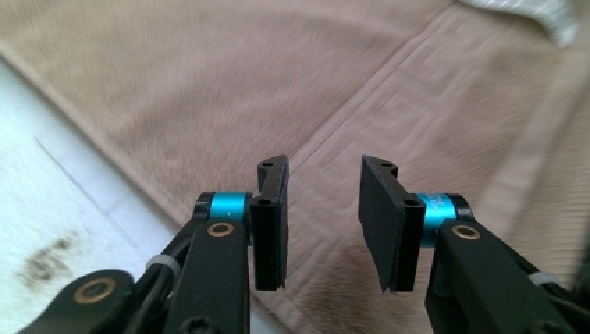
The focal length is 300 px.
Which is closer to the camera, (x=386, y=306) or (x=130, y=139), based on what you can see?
(x=386, y=306)

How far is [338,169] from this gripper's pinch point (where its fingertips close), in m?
0.048

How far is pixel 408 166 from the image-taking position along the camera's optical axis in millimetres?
160

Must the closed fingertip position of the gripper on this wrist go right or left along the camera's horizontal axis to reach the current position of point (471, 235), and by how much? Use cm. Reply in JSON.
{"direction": "right", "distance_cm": 3.1}

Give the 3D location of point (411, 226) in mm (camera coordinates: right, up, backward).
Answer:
(28, -14, -72)

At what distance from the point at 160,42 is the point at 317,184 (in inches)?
6.20

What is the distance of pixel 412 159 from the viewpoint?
16.3 cm

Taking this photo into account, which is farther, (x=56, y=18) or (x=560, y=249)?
(x=56, y=18)

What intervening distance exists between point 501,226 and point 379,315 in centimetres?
7.5

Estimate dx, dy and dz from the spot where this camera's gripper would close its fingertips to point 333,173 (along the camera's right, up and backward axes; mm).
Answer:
(10, 4, -44)

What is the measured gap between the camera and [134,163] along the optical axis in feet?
0.524

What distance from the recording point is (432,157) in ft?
0.537

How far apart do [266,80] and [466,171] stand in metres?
0.129

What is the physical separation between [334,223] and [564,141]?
0.144m

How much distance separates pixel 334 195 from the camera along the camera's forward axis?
0.151m

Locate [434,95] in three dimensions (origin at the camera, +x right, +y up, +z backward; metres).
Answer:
(0.088, 0.045, -0.189)

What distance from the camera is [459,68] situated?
0.666ft

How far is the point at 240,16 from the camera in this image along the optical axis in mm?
232

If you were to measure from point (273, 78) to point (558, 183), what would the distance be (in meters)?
0.169

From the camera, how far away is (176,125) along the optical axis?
174 millimetres

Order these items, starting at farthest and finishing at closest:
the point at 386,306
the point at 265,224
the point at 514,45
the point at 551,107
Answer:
the point at 514,45
the point at 551,107
the point at 386,306
the point at 265,224

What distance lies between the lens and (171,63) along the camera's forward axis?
20.2 centimetres

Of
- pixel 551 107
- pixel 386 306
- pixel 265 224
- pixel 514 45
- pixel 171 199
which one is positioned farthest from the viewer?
pixel 514 45

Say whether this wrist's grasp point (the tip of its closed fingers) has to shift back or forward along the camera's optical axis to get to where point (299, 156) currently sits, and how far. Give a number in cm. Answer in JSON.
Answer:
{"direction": "forward", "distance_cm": 4.9}

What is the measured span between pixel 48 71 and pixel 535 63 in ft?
1.078

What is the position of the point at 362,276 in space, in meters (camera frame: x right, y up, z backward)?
(0.029, -0.047, -0.130)

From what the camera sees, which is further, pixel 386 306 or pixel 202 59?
pixel 202 59
